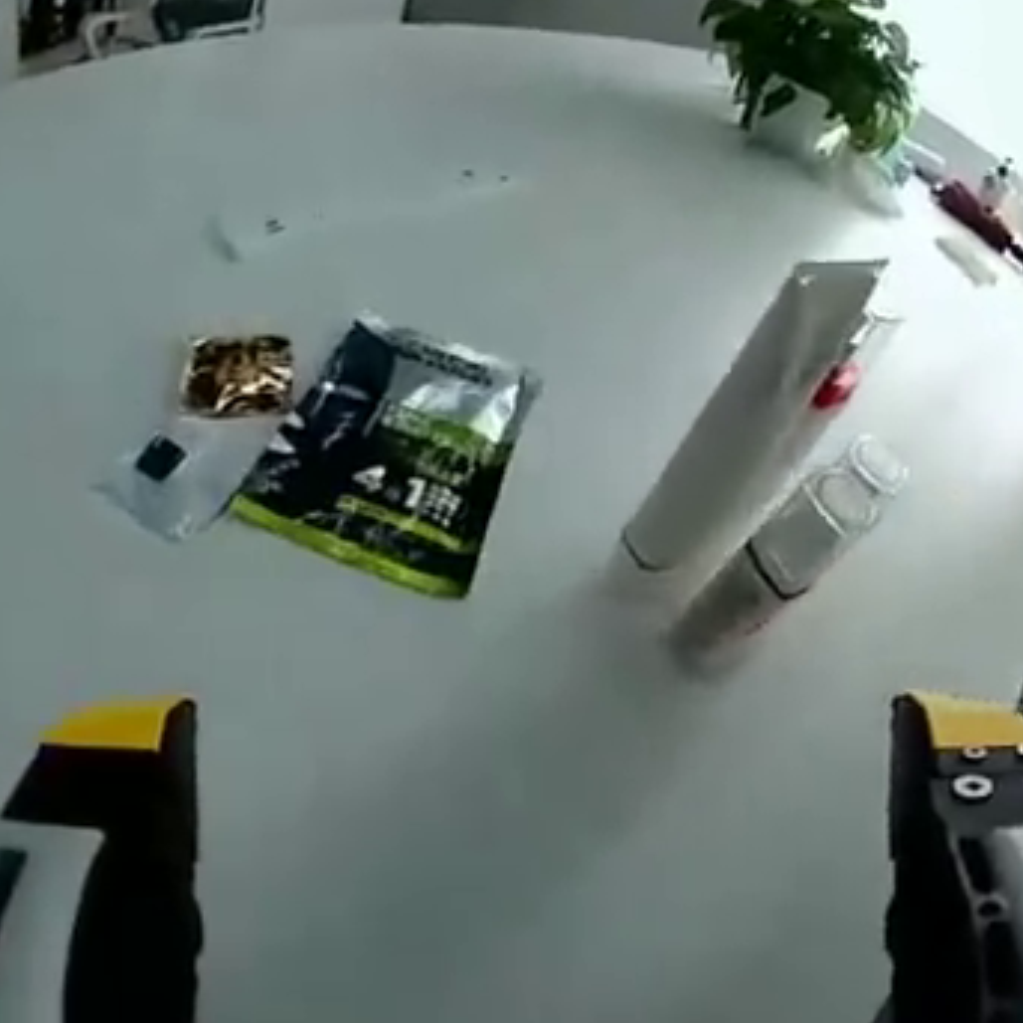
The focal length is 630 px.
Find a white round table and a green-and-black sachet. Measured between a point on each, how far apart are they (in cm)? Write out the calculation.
White round table: pixel (571, 839), depth ≈ 20.5 cm
Green-and-black sachet: pixel (386, 451), depth ≈ 30.7 cm
Gap across the image ≈ 17.2 cm
Depth gap = 30.7 - 20.5 = 10.2 cm
Distance = sqrt(gap across the image^2 + depth gap^2) = sqrt(17.2^2 + 10.2^2) = 20.0 cm
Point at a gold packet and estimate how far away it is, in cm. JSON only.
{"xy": [237, 374], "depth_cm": 31.3}
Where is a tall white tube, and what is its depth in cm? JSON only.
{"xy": [750, 422], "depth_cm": 20.2}
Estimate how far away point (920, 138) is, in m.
1.889
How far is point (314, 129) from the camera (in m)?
0.540
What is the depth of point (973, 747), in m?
0.071
